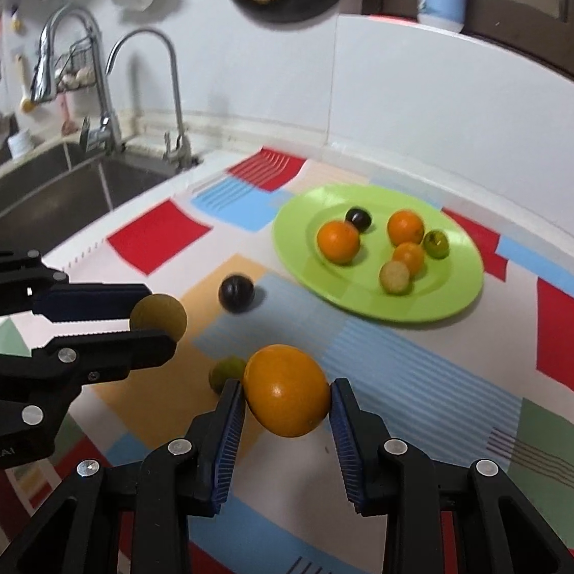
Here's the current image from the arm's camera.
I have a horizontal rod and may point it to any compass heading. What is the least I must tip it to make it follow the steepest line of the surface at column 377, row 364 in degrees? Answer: 0
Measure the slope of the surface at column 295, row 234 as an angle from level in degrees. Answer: 16
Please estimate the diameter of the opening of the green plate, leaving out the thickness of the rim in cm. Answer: 19.5
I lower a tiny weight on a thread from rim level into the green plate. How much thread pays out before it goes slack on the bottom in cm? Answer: 1.5
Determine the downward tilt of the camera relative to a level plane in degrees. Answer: 45
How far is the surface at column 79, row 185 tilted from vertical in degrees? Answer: 8
